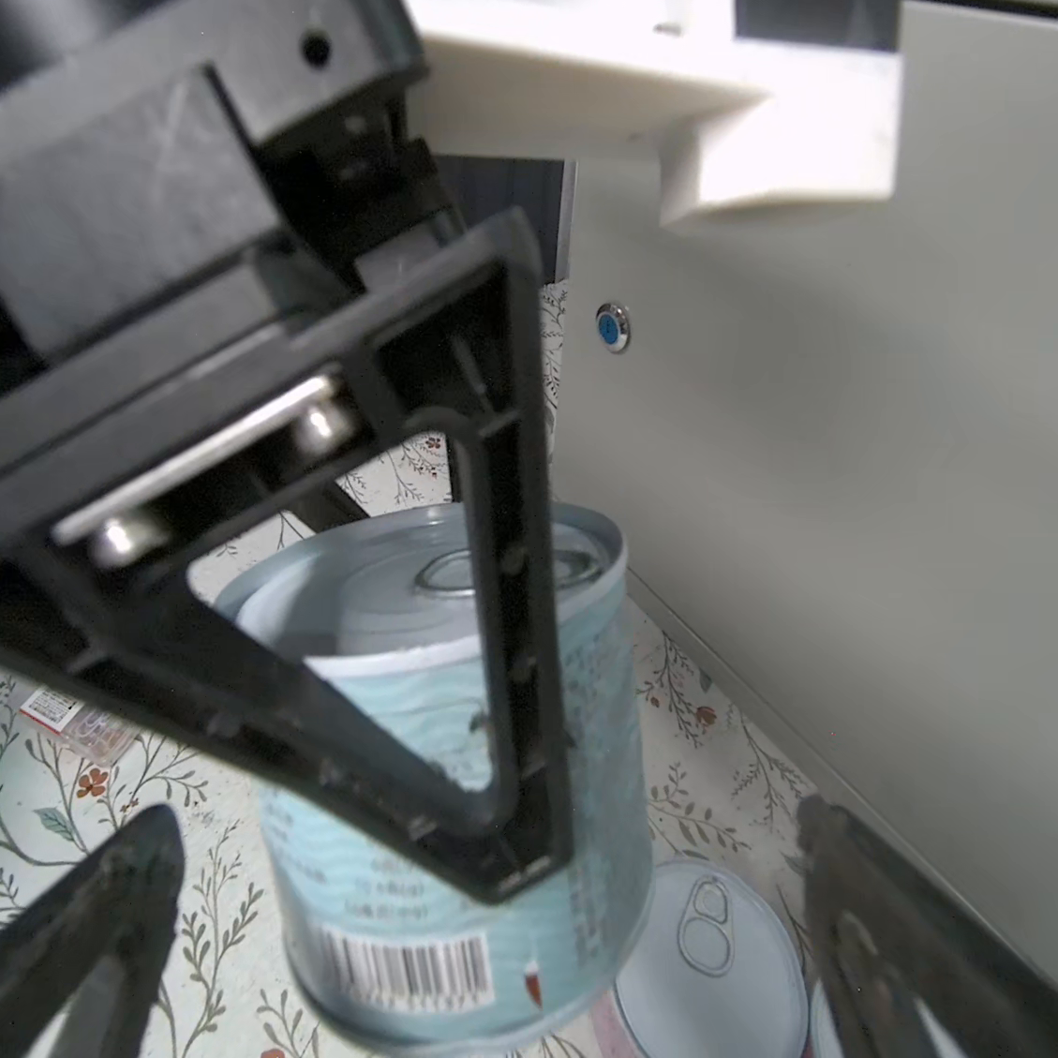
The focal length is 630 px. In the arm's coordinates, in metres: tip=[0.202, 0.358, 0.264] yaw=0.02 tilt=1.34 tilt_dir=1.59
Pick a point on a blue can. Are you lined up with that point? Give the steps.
Blue can: at (425, 974)
Spot straight below the gripper: (488, 841)
Gap right in the image ≈ -0.009 m
Gap up in the image ≈ -0.012 m
Image right, in the arm's axes = (cos(yaw), sin(yaw)) = (cos(0.02), sin(0.02)) = (1.000, 0.020)
Image up, in the arm's axes = (-sin(yaw), cos(yaw)) = (-0.020, 1.000)
Move = gap right × image right + gap up × image up = -0.009 × (1.000, 0.020) + (-0.012) × (-0.020, 1.000) = (-0.009, -0.012) m
Target = tip + move = (0.202, 0.358) + (-0.009, -0.012) = (0.193, 0.346) m
Length of the move = √((-0.009)² + (-0.012)²) = 0.015 m
Lined up (within 0.02 m)? 0.015 < 0.02, so yes
